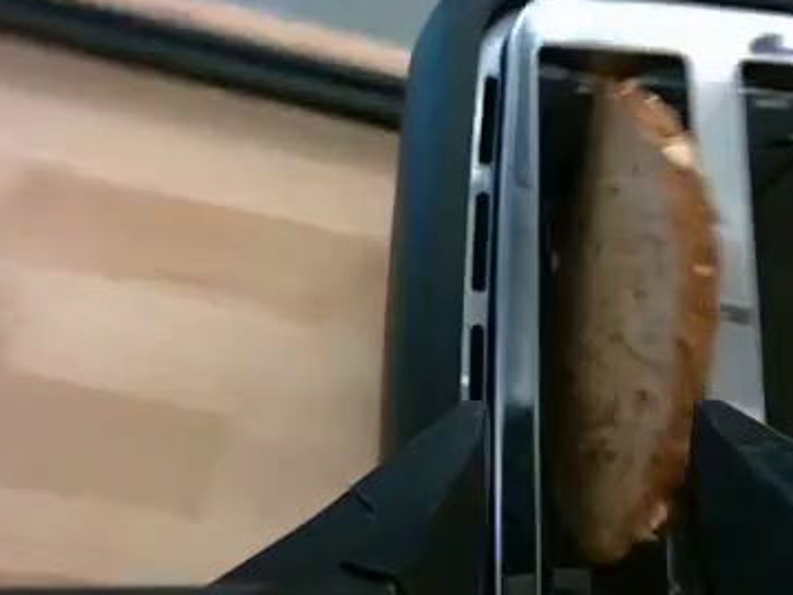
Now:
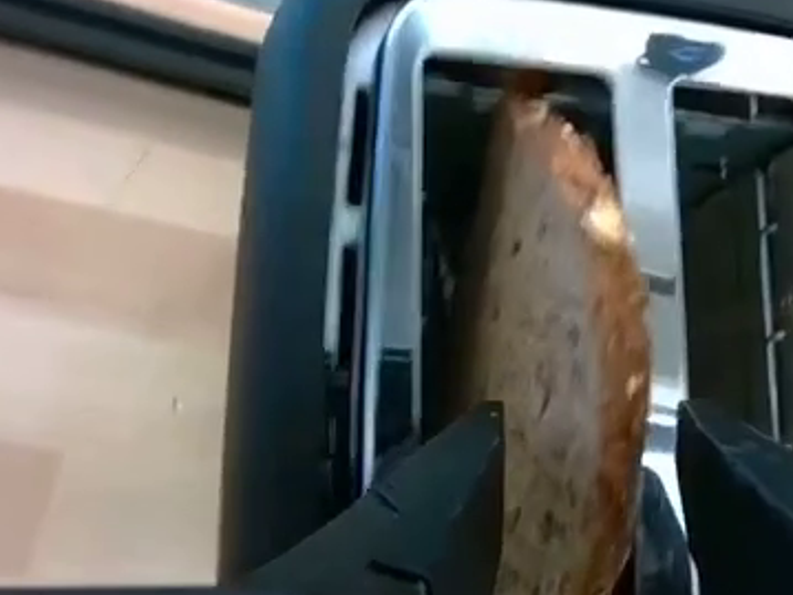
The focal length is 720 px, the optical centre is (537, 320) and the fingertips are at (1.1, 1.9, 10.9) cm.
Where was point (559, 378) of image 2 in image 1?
[647, 281]
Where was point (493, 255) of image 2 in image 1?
[594, 202]
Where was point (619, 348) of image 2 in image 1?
[694, 256]
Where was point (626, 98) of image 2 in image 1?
[701, 76]
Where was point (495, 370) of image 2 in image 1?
[597, 293]
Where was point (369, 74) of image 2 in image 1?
[497, 62]
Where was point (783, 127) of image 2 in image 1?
out of view
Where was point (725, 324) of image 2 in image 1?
out of view
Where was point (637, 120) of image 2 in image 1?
[710, 94]
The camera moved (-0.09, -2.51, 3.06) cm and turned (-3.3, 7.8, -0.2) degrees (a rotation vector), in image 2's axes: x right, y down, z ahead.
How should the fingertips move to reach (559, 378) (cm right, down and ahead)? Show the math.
Same point in image 1: (647, 281)
Lens distortion: small
Without the rotation = (647, 281) rotated by (3.3, -7.8, 0.2) degrees = (549, 240)
Parallax in y = 240 − 378 = -138 px
Pixels from centre = 240 − 320 = -80 px
Depth = (focal length × move down − pixels from centre × move ahead) / parallax = (720 × (-2.51) − (-80) × 3.06) / (-138) = (-1807.2 − (-244.8)) / (-138) = -1562.4 / (-138) = 11.3 cm
Right of the camera = (x − centre x) × depth / focal length = (559 − 537) × 11.3 / 720 = 0.3 cm
Down from the camera = (y − centre y) × depth / focal length = (378 − 320) × 11.3 / 720 = 0.9 cm
Offset = (right, down, depth) − fingertips = (0.3, 0.9, 11.3) − (1.1, 1.9, 10.9) = (-0.8, -1.0, 0.4) cm
Would closing now pinch that exact spot? maybe
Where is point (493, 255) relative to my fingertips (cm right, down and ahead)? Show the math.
Same point in image 1: (594, 202)
Lens distortion: small
Without the rotation = (594, 202) rotated by (3.3, -7.8, 0.2) degrees = (496, 159)
Parallax in y = 159 − 255 = -96 px
Pixels from centre = 159 − 320 = -161 px
Depth = (focal length × move down − pixels from centre × move ahead) / parallax = (720 × (-2.51) − (-161) × 3.06) / (-96) = (-1807.2 − (-492.66)) / (-96) = -1314.54 / (-96) = 13.7 cm
Right of the camera = (x − centre x) × depth / focal length = (493 − 537) × 13.7 / 720 = -0.8 cm
Down from the camera = (y − centre y) × depth / focal length = (255 − 320) × 13.7 / 720 = -1.2 cm
Offset = (right, down, depth) − fingertips = (-0.8, -1.2, 13.7) − (1.1, 1.9, 10.9) = (-1.9, -3.1, 2.8) cm
Would closing now pinch that exact spot? no
